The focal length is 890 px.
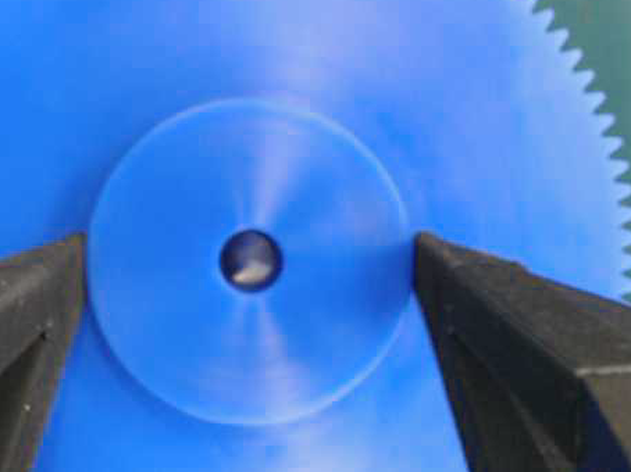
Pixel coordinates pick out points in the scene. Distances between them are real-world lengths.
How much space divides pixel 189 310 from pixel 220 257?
0.01m

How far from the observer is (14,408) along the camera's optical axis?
0.423ft

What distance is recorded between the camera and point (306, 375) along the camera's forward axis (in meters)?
0.15

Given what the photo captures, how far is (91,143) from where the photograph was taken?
0.15 metres

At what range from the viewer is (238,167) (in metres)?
0.15

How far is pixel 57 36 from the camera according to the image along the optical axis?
15.2 centimetres

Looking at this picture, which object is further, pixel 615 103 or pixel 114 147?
pixel 615 103

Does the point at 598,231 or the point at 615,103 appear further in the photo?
the point at 615,103

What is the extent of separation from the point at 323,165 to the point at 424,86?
0.085 feet

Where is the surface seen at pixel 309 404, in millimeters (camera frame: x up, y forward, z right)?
(-29, 154, -1)

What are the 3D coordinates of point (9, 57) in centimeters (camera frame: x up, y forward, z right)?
(3.1, 15.1, -5.3)

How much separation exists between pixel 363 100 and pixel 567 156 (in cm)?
4.0

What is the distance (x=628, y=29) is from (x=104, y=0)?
162 mm

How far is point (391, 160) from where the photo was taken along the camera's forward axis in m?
0.16

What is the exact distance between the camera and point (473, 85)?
0.532ft

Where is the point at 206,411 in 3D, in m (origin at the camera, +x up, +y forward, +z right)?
(-0.030, 0.151, -0.019)

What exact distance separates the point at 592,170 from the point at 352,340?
0.06 metres

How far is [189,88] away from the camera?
0.15 meters

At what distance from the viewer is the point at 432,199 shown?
0.528ft
